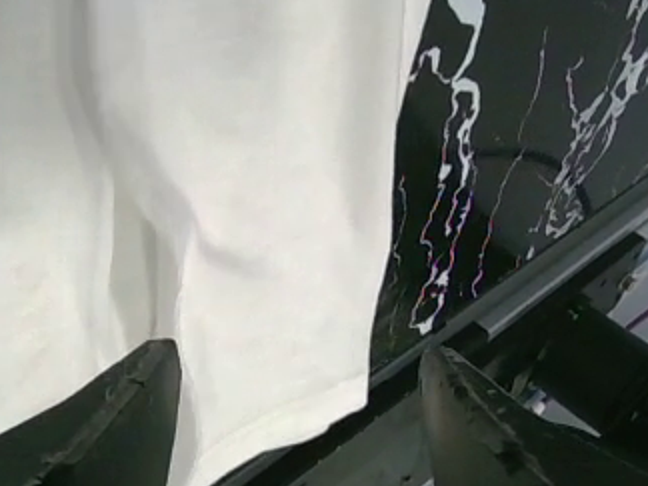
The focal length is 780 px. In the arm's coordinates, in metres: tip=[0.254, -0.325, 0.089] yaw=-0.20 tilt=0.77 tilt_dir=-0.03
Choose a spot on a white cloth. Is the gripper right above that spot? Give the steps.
White cloth: pixel (41, 51)
Spot straight below the gripper: (90, 185)
Error right in the picture: about -0.003 m
Error up in the picture: about 0.036 m
Picture right, in the arm's axes = (cos(yaw), sin(yaw)) = (cos(-0.20), sin(-0.20)) = (0.980, -0.199)
Picture up, in the arm's axes = (-sin(yaw), cos(yaw)) = (0.199, 0.980)
Move = error right * picture right + error up * picture up = -0.003 * (0.980, -0.199) + 0.036 * (0.199, 0.980) = (0.004, 0.036) m
Target = tip + move = (0.254, -0.325) + (0.004, 0.036) = (0.258, -0.289) m
Length of the move = sqrt(0.004^2 + 0.036^2) = 0.036 m
Lined up (within 0.02 m)? 0.036 >= 0.02, so no
